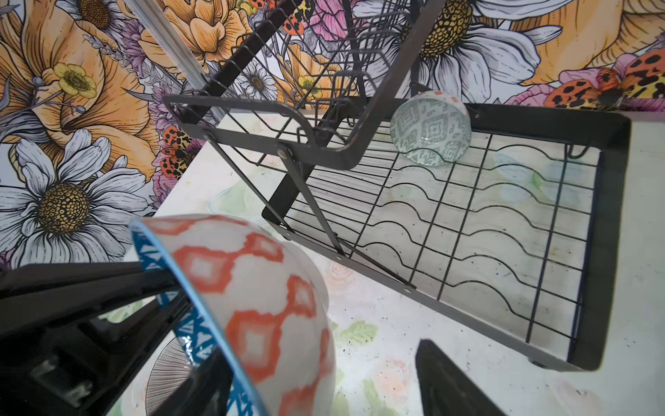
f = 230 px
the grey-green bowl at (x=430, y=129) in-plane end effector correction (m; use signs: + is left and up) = -0.182, +0.040
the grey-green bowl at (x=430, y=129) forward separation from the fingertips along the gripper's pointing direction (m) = 0.353
